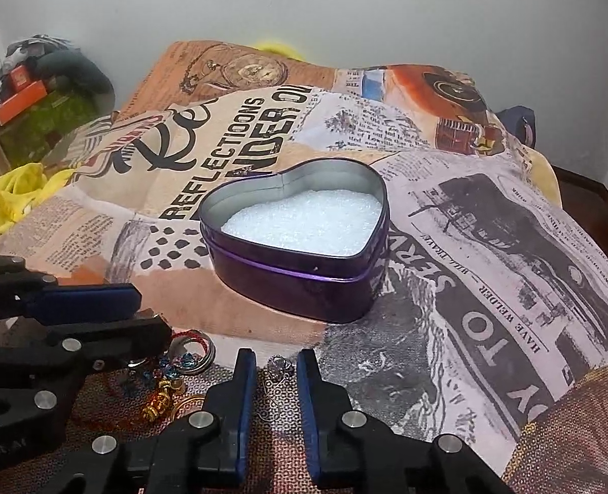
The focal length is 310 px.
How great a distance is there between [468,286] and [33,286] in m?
0.207

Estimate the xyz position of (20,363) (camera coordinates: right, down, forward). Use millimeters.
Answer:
(-81, 31, 57)

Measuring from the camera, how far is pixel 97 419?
94mm

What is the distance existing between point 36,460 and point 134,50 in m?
1.728

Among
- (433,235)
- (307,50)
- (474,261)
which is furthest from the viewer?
(307,50)

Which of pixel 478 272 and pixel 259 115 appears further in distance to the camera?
pixel 259 115

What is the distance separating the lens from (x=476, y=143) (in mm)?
344

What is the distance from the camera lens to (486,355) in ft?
0.364

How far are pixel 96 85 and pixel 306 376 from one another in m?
1.823

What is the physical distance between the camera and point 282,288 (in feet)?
0.431

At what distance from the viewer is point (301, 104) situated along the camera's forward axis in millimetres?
337

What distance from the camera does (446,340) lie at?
120 millimetres

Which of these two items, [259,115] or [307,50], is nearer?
[259,115]

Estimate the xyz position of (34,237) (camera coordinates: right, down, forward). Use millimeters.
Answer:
(-188, -14, 161)

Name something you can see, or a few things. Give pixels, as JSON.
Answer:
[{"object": "thin wire hook", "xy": [278, 371]}]

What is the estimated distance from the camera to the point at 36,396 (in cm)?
5.3

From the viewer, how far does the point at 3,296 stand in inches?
3.41

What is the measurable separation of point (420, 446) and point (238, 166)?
0.824ft
